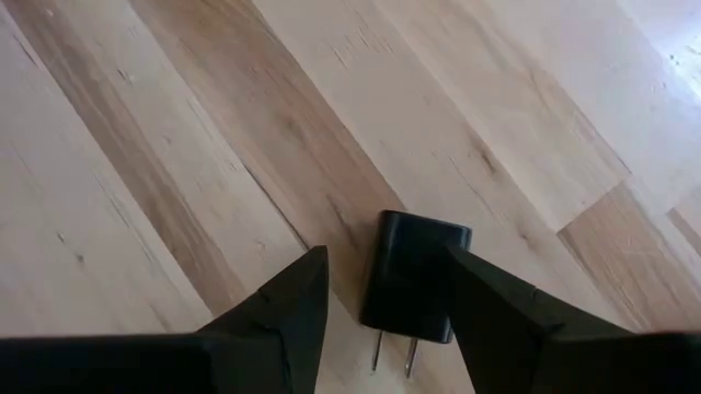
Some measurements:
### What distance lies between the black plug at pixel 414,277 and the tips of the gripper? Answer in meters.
0.014

